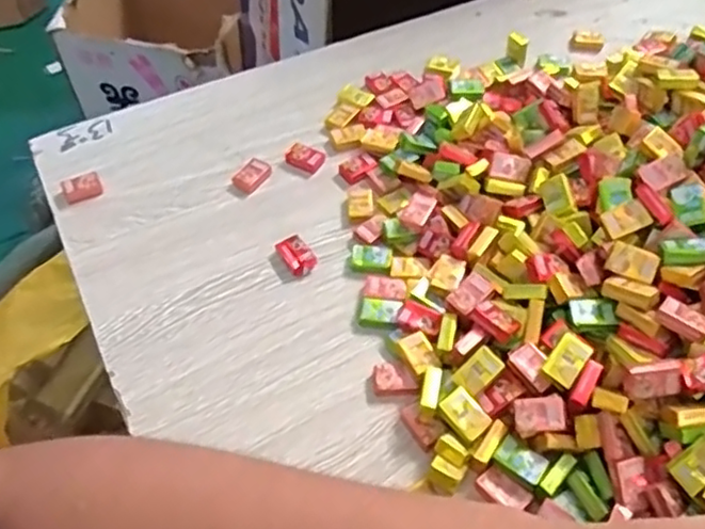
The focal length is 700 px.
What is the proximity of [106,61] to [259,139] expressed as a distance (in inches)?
32.17

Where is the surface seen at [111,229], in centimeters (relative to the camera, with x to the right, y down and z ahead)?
(-16.7, -2.4, 49.1)

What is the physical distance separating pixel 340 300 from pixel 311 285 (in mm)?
23

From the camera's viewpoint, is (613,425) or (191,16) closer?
(613,425)

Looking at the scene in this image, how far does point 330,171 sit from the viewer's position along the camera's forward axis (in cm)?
52.4

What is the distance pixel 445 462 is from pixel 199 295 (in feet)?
0.634

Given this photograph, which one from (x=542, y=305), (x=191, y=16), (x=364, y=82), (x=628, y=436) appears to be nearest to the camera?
(x=628, y=436)

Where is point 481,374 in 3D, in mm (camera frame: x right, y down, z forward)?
(70, 60, 379)

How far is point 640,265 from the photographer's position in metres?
0.375

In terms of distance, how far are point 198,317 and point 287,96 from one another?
21.9 centimetres

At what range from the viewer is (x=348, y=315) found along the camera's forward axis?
0.442 metres

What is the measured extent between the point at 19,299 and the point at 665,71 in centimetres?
66.7

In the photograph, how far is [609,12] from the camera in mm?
648

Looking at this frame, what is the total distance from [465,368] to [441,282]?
0.212 ft

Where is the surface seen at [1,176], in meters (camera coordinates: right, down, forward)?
(-0.708, -0.178, 1.432)

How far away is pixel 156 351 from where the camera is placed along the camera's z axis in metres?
0.430

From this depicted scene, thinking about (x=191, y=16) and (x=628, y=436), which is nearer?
(x=628, y=436)

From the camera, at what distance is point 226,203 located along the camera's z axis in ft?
1.663

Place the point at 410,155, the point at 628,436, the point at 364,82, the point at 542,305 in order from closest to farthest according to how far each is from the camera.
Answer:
1. the point at 628,436
2. the point at 542,305
3. the point at 410,155
4. the point at 364,82

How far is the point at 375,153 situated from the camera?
1.696ft

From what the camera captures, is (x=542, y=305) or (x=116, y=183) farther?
(x=116, y=183)

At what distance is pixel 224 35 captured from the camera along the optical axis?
1030mm

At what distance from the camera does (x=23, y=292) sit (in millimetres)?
767
